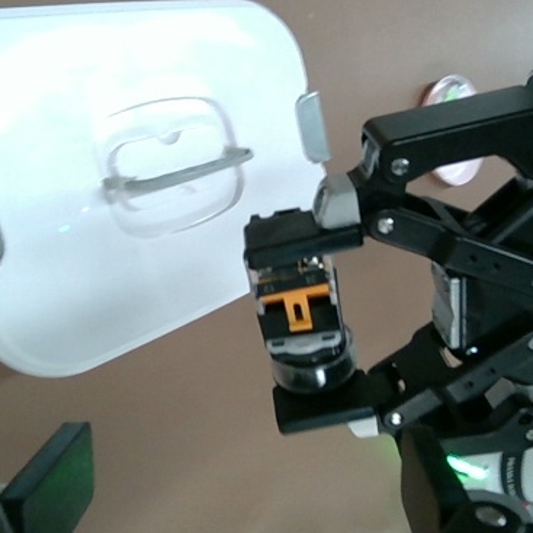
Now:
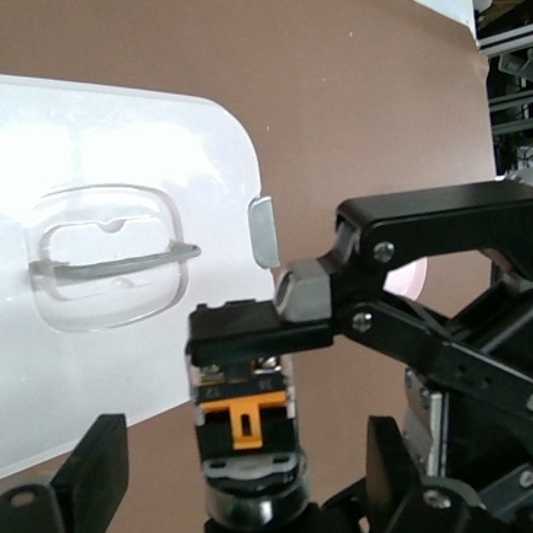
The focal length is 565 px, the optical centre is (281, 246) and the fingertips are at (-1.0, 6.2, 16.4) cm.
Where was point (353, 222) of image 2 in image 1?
[374, 141]
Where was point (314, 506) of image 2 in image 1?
[360, 372]
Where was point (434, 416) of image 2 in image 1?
[454, 297]
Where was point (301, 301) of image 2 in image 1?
[334, 211]
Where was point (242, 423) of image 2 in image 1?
[294, 310]
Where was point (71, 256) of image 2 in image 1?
[138, 170]
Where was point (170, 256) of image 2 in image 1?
[226, 161]
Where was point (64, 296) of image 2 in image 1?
[136, 207]
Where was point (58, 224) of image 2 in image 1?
[123, 141]
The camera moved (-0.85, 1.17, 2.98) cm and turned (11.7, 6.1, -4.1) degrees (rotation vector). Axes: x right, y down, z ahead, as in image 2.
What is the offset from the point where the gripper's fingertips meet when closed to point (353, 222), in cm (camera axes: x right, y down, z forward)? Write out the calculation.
Same point in image 1: (374, 141)
Lens distortion: small
Corrected for the turn = (374, 141) rotated by (-11.7, -6.1, 4.1) degrees = (315, 263)
Disparity in y = 263 - 222 = 41 px
Pixels from centre = 263 - 246 = 17 px
Depth = (focal length * move down - pixels from centre * move ahead) / disparity = (565 * 1.17 - 17 * 2.98) / 41 = (661.05 - 50.66) / 41 = 610.39 / 41 = 14.9 cm
Right of the camera = (x - centre x) * depth / focal length = (353 - 281) * 14.9 / 565 = 1.9 cm
Down from the camera = (y - centre y) * depth / focal length = (222 - 246) * 14.9 / 565 = -0.6 cm
From the fingertips = (right, down, depth) - fingertips = (1.9, -0.6, 14.9) - (-1.0, 6.2, 16.4) = (2.9, -6.8, -1.5) cm
Between the fingers? no
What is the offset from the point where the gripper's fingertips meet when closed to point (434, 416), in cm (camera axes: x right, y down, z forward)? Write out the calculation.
Same point in image 1: (454, 297)
Lens distortion: small
Corrected for the turn = (454, 297) rotated by (-11.7, -6.1, 4.1) degrees = (387, 425)
Disparity in x = 387 - 434 = -47 px
Pixels from centre = 387 - 281 = 106 px
Depth = (focal length * move right - pixels from centre * move ahead) / disparity = (565 * (-0.85) - 106 * 2.98) / (-47) = (-480.25 - 315.88) / (-47) = -796.13 / (-47) = 16.9 cm
Right of the camera = (x - centre x) * depth / focal length = (434 - 281) * 16.9 / 565 = 4.6 cm
Down from the camera = (y - centre y) * depth / focal length = (416 - 246) * 16.9 / 565 = 5.1 cm
From the fingertips = (right, down, depth) - fingertips = (4.6, 5.1, 16.9) - (-1.0, 6.2, 16.4) = (5.6, -1.1, 0.5) cm
Between the fingers? no
